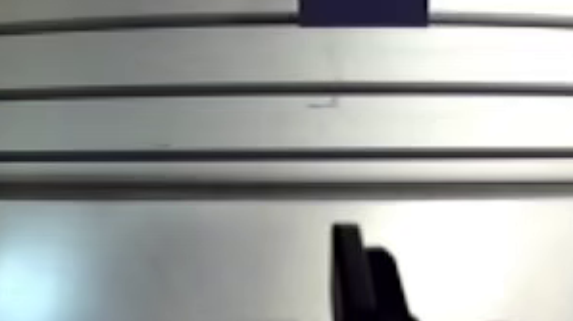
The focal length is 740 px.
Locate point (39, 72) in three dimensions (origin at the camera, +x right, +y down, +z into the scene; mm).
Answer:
(-177, -63, 505)

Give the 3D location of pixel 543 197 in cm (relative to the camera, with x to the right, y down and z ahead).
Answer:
(19.2, 2.7, 52.9)

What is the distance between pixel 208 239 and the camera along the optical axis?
0.548 meters

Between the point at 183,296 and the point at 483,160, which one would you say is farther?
the point at 183,296

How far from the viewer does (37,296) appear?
0.577 meters

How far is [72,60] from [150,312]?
212mm

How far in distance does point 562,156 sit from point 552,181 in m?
0.021

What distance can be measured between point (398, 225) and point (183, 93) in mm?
185

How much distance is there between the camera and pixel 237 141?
1.725 ft

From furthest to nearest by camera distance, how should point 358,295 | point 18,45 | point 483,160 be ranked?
point 483,160 > point 18,45 > point 358,295

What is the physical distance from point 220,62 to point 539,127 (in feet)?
0.767

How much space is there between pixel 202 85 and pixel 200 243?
0.394 ft

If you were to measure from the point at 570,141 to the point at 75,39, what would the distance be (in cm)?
36.4

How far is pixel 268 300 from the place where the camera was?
573 mm

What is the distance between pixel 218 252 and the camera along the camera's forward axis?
0.553 metres

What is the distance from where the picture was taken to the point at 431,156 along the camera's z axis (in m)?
0.531

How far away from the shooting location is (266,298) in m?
0.571

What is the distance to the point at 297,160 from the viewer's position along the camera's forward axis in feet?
1.748

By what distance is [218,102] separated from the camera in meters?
0.513

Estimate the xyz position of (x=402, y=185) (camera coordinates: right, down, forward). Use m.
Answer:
(0.085, 0.018, 0.539)

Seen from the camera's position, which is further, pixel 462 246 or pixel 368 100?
pixel 462 246

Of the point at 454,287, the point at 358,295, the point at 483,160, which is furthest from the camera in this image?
the point at 454,287
